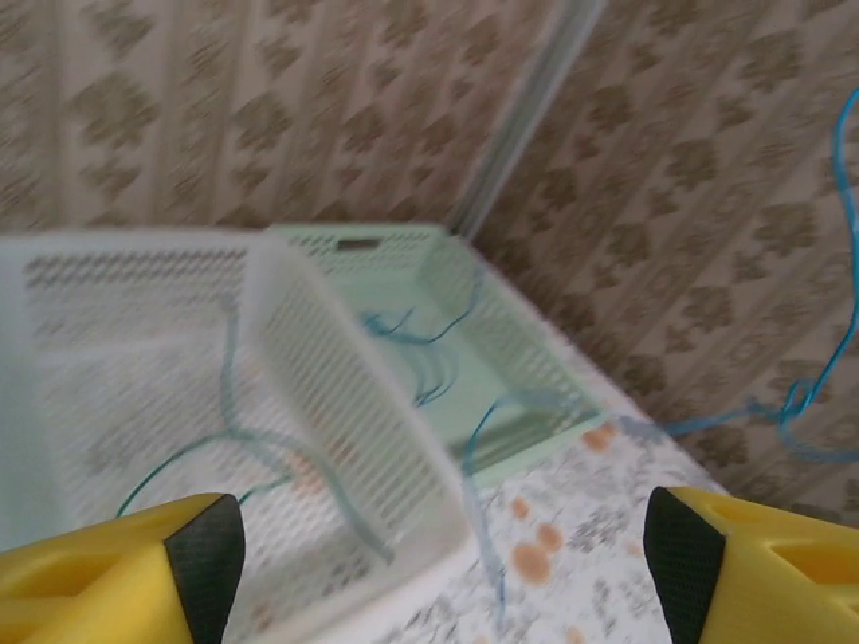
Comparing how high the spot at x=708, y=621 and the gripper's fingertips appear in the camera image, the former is lower.
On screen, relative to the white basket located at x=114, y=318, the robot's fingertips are lower.
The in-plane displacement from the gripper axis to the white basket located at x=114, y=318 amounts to 11 inches left and 5 inches down.
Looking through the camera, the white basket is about 17 inches away.
